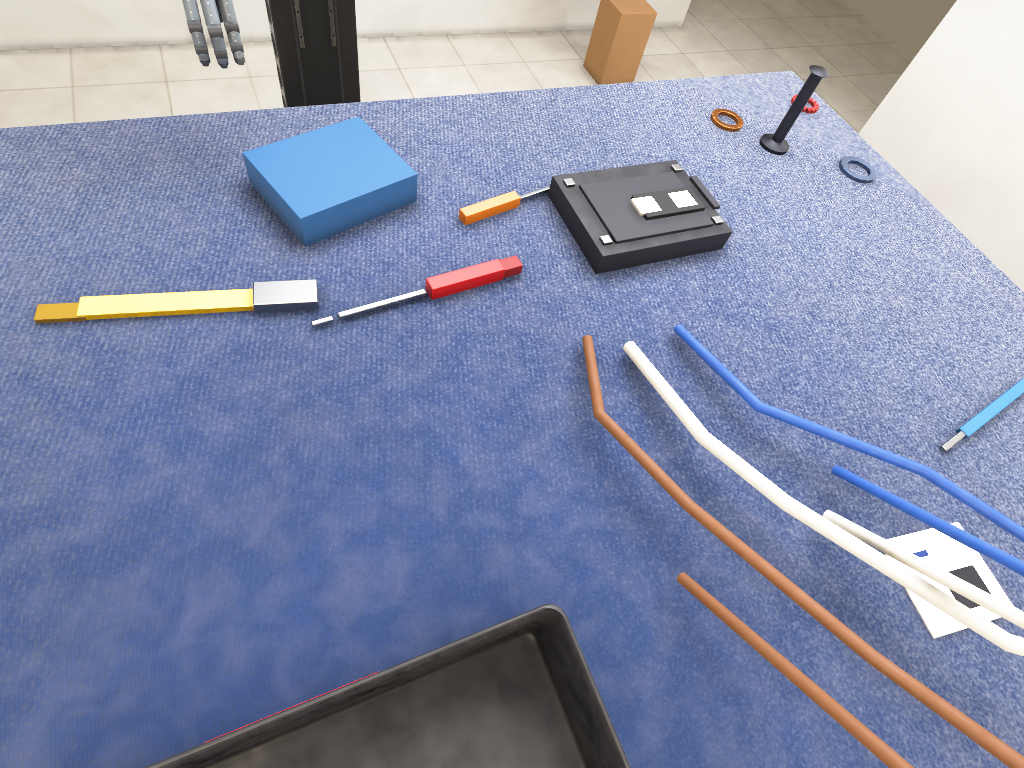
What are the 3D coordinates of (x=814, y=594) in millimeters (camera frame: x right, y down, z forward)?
(396, 276, 754)

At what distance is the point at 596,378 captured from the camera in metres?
0.828

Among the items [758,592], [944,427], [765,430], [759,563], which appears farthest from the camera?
[944,427]

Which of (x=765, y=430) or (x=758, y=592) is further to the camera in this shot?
(x=765, y=430)

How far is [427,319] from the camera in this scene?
892mm

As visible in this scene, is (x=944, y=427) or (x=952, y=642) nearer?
(x=952, y=642)

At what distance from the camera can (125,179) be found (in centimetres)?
94.4

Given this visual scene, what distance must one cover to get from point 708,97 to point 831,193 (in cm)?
38.1

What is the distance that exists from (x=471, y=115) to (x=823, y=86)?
8.929 ft

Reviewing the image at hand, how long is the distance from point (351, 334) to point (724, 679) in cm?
66.8

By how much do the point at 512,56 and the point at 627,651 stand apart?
2727mm

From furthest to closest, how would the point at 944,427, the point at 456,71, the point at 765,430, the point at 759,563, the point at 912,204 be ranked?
the point at 456,71 → the point at 912,204 → the point at 944,427 → the point at 765,430 → the point at 759,563

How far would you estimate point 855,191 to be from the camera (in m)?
1.282

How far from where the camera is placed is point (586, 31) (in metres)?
2.933

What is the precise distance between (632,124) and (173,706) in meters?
1.292

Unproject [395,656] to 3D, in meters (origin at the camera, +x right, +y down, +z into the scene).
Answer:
(-0.128, 0.300, 0.634)

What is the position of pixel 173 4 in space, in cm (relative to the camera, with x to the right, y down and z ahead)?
(-129.2, -144.9, 219.8)

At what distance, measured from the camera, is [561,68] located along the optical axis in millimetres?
2699

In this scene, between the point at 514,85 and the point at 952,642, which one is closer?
the point at 952,642

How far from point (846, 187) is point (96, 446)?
58.08 inches

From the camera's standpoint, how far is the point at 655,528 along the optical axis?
767 millimetres

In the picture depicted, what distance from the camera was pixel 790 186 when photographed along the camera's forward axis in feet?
4.104

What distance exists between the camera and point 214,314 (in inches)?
32.78
